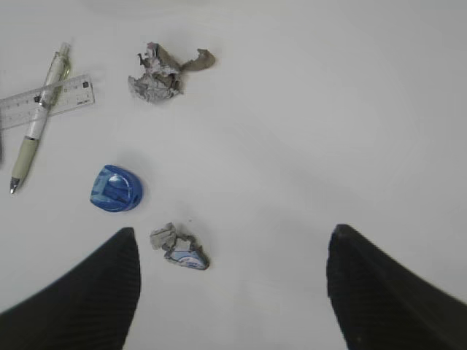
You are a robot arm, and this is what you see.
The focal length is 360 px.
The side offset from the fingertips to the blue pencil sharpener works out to 93 mm to the left.
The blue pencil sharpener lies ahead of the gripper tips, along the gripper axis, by 169 mm.
